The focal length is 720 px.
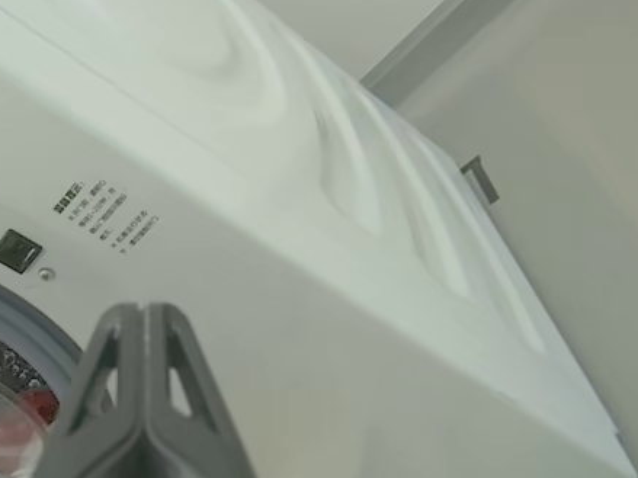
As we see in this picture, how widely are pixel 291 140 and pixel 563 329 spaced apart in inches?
12.60

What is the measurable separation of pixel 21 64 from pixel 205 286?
0.459 ft

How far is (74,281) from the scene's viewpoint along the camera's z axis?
35.9 cm

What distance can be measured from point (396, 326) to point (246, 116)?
15.4cm

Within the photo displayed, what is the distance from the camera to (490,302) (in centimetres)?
56.3

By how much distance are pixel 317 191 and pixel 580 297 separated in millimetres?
320

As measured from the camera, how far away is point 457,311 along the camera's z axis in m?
0.49

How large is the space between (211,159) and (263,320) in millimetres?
88

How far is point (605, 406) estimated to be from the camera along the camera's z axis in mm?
604

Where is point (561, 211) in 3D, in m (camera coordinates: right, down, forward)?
(0.214, -0.022, 0.748)

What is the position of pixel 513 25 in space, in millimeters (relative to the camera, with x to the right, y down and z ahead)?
(219, -250, 972)

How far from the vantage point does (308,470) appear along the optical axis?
45.6 centimetres

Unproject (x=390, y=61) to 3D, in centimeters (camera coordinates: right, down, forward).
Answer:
(7.8, -21.5, 96.2)

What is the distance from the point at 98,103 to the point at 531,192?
56.2cm

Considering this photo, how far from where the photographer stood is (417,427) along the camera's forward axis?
0.45m

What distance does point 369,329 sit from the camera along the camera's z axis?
398mm

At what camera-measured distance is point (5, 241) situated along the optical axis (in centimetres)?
34.6

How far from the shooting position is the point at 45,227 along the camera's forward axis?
1.083 ft

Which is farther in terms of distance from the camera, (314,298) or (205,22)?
(205,22)
